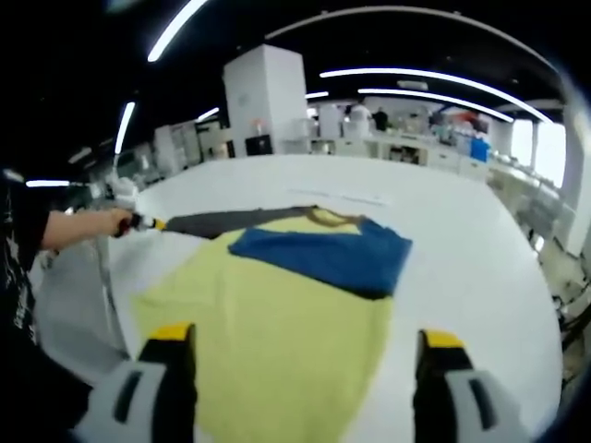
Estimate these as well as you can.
<question>Tell me how far into the scene the yellow garment @ [277, 323] sits, measured from the camera. Use mm.</question>
<answer>207</answer>
<question>Estimate depth: the spot at pixel [415, 242]. Use mm.</question>
<answer>302</answer>
<question>how far the white pillar @ [268, 97] from the template @ [343, 196]
Use mm.</question>
<answer>2934</answer>
<question>does the camera sit more than 300 mm from the template @ [343, 196]</question>
<answer>yes</answer>
<question>Estimate how far from the lens the white pillar @ [268, 97] is. Use mm.</question>
<answer>2430</answer>
